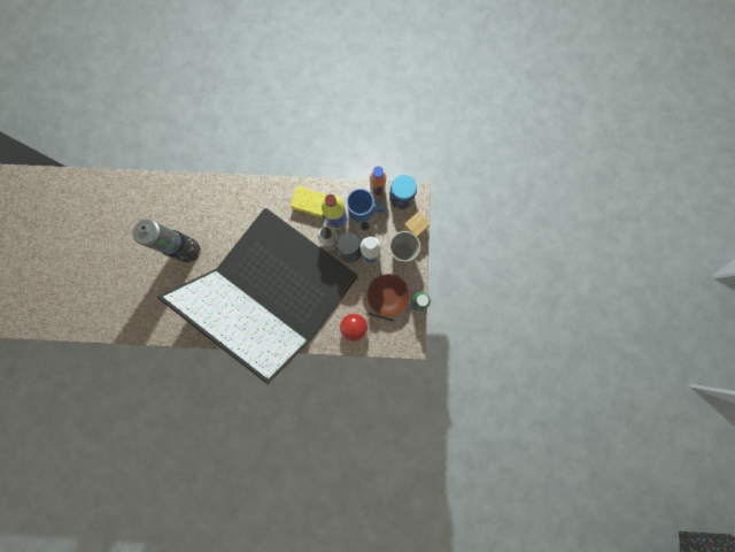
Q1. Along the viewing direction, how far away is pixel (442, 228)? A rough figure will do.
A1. 1.9 meters.

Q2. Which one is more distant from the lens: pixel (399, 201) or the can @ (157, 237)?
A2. Pixel (399, 201).

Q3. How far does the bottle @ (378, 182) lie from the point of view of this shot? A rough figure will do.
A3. 1.1 meters.

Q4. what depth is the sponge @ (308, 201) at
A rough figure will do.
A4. 1.2 meters.

